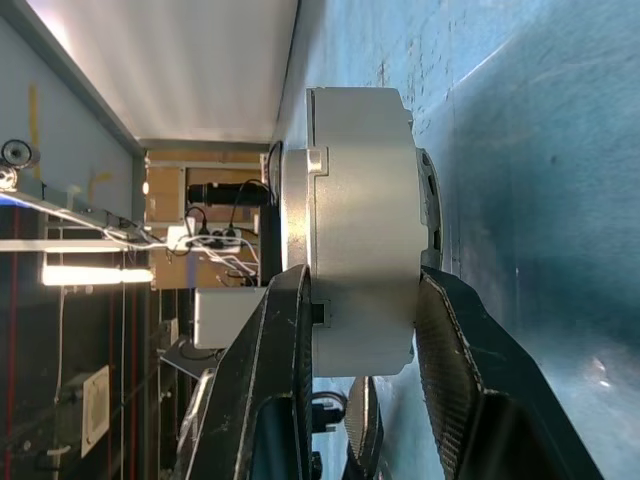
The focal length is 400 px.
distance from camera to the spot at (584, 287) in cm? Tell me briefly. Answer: 9.1 centimeters or so.
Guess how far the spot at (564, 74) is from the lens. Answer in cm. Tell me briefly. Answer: Roughly 9.8 centimeters.
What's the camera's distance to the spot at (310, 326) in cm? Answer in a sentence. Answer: It's about 8.6 centimeters away.
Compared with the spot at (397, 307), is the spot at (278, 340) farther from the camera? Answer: no
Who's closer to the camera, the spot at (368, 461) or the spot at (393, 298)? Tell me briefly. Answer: Closer: the spot at (393, 298)
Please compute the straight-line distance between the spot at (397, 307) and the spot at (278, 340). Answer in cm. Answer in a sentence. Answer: It's about 3.4 centimeters.
